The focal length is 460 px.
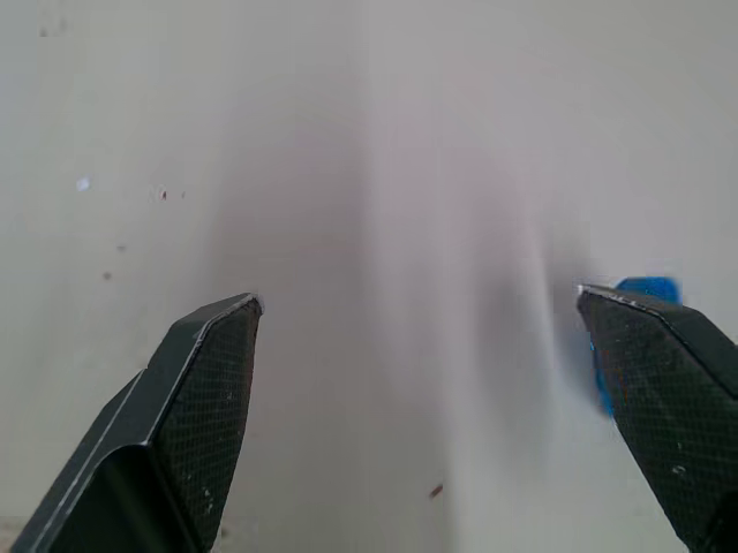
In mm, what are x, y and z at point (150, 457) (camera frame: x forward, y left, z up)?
(57, 27, -23)

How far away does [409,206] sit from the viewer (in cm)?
15.1

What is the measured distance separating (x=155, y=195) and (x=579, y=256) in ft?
0.469

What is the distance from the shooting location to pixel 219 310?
82mm

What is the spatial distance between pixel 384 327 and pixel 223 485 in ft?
0.241

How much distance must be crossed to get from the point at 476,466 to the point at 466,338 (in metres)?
0.036

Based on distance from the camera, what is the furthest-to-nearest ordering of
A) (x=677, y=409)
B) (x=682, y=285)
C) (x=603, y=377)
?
(x=682, y=285), (x=603, y=377), (x=677, y=409)

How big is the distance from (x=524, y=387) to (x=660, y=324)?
0.202ft

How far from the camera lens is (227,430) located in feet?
0.253

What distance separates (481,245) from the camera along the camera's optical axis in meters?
0.145

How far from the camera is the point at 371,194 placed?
0.154 meters

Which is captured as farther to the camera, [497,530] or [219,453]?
[497,530]

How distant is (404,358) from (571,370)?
48mm

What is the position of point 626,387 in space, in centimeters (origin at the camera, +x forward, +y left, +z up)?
(8.3, -4.8, -2.0)

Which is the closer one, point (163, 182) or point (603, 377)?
point (603, 377)

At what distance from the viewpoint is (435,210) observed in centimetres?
15.0

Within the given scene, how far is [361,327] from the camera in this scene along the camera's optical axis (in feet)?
0.454

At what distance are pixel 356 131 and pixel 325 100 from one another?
1.8 centimetres

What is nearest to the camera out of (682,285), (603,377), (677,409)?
(677,409)

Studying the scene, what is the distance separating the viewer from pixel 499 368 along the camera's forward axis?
132 mm

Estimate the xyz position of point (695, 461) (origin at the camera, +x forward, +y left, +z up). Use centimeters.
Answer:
(6.5, -4.8, -2.7)

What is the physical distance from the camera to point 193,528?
0.211 feet
